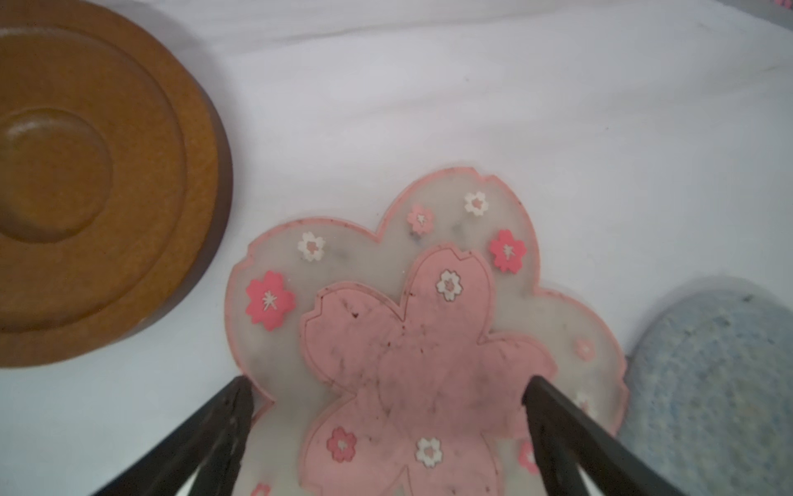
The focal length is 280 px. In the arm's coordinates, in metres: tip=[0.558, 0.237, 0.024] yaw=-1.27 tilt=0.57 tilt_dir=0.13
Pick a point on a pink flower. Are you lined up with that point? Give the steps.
Pink flower: at (271, 305)
Spot straight below the gripper: (381, 384)
Gap right in the picture ~ -0.040 m
Gap up in the picture ~ 0.027 m
Picture right, in the arm's axes = (cos(yaw), sin(yaw)) = (cos(-1.27), sin(-1.27)) = (0.296, -0.955)
Picture up, in the arm's axes = (-sin(yaw), cos(yaw)) = (0.955, 0.296)
Move = gap right * picture right + gap up * picture up = -0.040 * (0.296, -0.955) + 0.027 * (0.955, 0.296) = (0.014, 0.046) m
New position = tip + move = (0.558, 0.237) + (0.014, 0.046) = (0.572, 0.283) m
Length of the move = sqrt(0.014**2 + 0.046**2) = 0.048 m
Lined up (within 0.02 m)? 0.048 >= 0.02, so no
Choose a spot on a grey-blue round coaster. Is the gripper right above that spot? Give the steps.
Grey-blue round coaster: at (708, 377)
Spot straight below the gripper: (381, 384)
Gap right in the picture ~ 0.130 m
Gap up in the picture ~ -0.003 m
Picture right, in the arm's axes = (cos(yaw), sin(yaw)) = (cos(-1.27), sin(-1.27)) = (0.296, -0.955)
Picture up, in the arm's axes = (-sin(yaw), cos(yaw)) = (0.955, 0.296)
Move = gap right * picture right + gap up * picture up = 0.130 * (0.296, -0.955) + (-0.003) * (0.955, 0.296) = (0.036, -0.125) m
New position = tip + move = (0.558, 0.237) + (0.036, -0.125) = (0.594, 0.112) m
Length of the move = sqrt(0.036**2 + (-0.125)**2) = 0.130 m
Lined up (within 0.02 m)? 0.130 >= 0.02, so no
